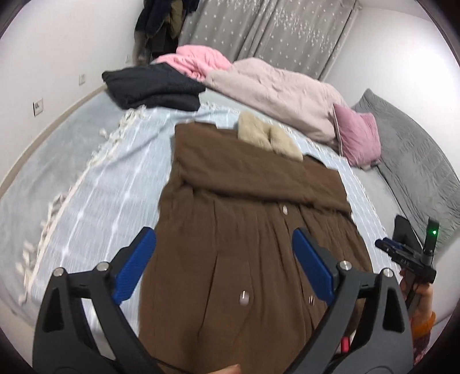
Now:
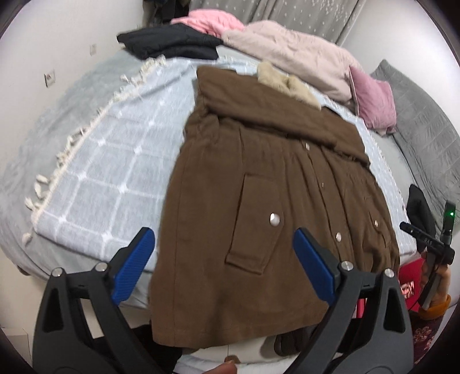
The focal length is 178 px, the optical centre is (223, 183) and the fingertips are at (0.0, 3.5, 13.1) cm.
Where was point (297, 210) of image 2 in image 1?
[268, 285]
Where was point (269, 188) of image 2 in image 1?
[240, 269]
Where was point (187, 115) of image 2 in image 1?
[162, 185]
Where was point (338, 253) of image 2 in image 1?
[310, 316]
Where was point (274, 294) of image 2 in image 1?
[244, 357]
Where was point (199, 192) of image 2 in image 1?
[173, 279]
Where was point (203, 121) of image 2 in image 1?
[177, 197]
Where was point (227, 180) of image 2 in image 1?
[199, 265]
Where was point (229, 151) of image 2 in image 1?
[202, 231]
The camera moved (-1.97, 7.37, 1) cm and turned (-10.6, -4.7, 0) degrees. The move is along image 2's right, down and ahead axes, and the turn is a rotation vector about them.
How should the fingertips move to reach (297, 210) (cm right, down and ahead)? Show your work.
Same point in image 1: (268, 285)
Lens distortion: too large to triangulate
Depth ~ 24.6 cm
Right of the camera ~ 11.1 cm
Down from the camera ~ 4.1 cm
From the fingertips = (right, down, depth) - fingertips = (11.1, 4.1, 24.6) - (0.0, 3.5, 13.1) = (11.1, 0.6, 11.5) cm
If I closed now, would that point be between the fingertips? no
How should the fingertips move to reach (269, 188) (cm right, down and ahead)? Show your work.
Same point in image 1: (240, 269)
Lens distortion: too large to triangulate
Depth ~ 25.3 cm
Right of the camera ~ 6.7 cm
Down from the camera ~ 0.8 cm
From the fingertips = (right, down, depth) - fingertips = (6.7, 0.8, 25.3) - (0.0, 3.5, 13.1) = (6.7, -2.7, 12.2) cm
If I closed now, would that point be between the fingertips? no
